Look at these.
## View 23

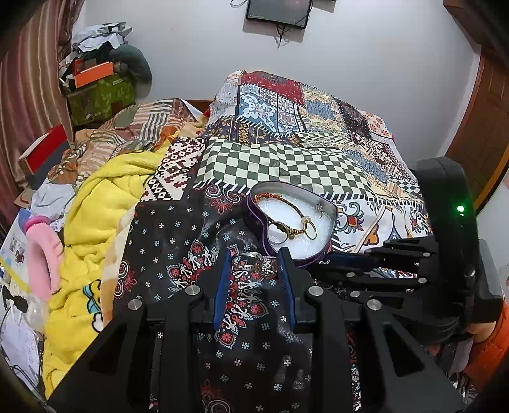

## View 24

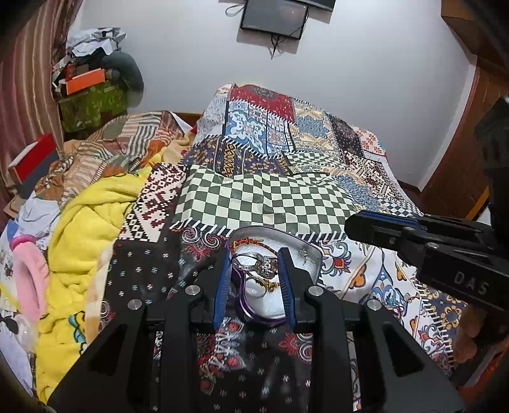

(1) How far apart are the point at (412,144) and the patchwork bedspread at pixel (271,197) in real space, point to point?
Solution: about 2.020m
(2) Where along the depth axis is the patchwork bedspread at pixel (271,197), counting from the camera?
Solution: about 0.275m
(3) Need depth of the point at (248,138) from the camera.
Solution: about 0.468m
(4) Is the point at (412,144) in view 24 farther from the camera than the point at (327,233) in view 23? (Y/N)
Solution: Y
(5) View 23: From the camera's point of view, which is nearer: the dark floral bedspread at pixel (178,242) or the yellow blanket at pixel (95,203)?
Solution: the dark floral bedspread
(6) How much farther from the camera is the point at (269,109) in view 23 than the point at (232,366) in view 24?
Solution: 0.410m
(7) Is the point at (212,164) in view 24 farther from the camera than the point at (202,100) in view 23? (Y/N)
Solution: N
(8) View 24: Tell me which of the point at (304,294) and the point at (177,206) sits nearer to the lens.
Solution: the point at (304,294)
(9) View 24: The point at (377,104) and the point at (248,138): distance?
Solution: about 1.427m
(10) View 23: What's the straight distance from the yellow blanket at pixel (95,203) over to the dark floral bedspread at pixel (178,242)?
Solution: about 0.184m
